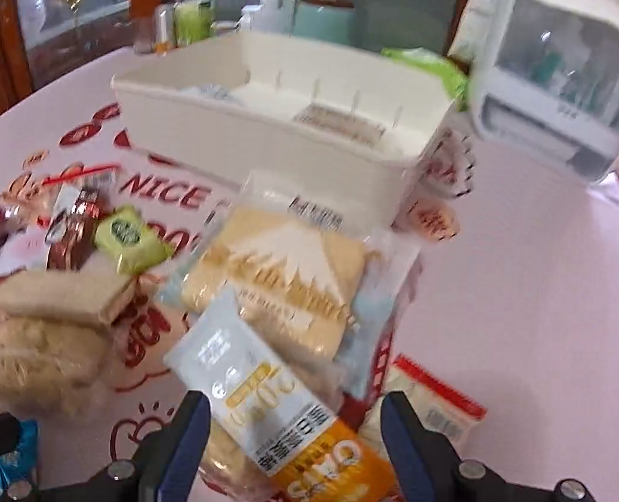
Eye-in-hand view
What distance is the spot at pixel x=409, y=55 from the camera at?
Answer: 51.0 cm
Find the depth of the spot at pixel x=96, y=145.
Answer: 37.6 cm
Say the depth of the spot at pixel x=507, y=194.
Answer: 38.7 cm
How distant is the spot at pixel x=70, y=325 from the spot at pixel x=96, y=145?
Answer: 28.5 cm
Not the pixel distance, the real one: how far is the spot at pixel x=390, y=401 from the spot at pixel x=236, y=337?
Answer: 8.0 cm
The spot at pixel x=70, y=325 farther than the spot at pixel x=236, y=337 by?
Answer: 2.5 cm
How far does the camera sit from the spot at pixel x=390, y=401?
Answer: 10.2 cm
